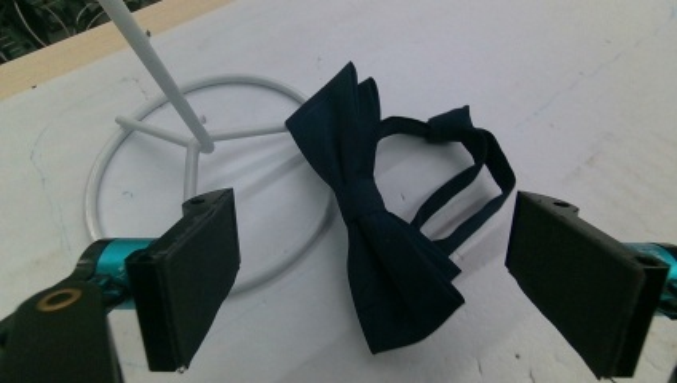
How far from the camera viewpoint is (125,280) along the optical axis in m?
0.072

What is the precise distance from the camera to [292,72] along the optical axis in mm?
224

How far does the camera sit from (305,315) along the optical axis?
0.512ft

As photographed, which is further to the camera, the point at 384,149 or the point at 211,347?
the point at 384,149

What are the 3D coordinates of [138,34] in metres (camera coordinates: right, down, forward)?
(-0.061, -0.048, 0.105)

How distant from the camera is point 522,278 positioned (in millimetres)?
95

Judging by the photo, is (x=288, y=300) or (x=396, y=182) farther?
(x=396, y=182)

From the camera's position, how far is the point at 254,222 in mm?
178

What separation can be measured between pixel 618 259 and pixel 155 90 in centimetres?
24.5

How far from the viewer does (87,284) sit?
6.4 centimetres

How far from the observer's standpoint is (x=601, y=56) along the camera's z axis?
0.220 meters

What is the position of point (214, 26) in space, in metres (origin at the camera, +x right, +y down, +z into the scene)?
(-0.089, -0.119, 0.248)

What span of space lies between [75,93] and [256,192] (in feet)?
0.484

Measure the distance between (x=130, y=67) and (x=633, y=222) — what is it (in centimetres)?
30.9

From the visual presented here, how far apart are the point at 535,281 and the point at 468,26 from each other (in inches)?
8.09

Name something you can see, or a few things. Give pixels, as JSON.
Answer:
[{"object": "navy bow tie", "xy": [376, 240]}]

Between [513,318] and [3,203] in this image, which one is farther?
[3,203]

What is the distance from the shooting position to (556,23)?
0.235m
